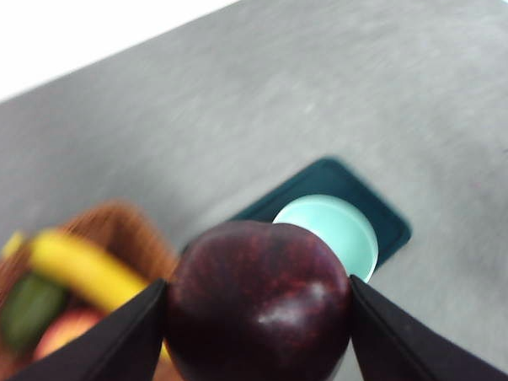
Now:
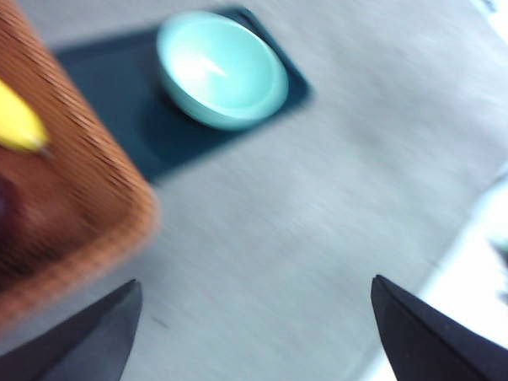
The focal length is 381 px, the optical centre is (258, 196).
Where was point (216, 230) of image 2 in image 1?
out of view
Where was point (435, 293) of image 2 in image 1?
out of view
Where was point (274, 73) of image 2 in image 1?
[367, 237]
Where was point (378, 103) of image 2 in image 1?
[485, 220]
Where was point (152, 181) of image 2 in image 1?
hidden
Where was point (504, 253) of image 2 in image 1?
out of view
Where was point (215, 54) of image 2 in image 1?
[311, 221]
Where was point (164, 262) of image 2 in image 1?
out of view
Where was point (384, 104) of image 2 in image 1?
[492, 219]
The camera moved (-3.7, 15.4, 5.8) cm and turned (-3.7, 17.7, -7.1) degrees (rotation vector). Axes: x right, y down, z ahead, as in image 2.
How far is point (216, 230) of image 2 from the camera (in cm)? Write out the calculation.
In image 1: out of view, so can't triangulate
Depth ≈ 35.5 cm
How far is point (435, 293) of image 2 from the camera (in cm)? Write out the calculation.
In image 1: out of view, so can't triangulate
Depth ≈ 43.0 cm
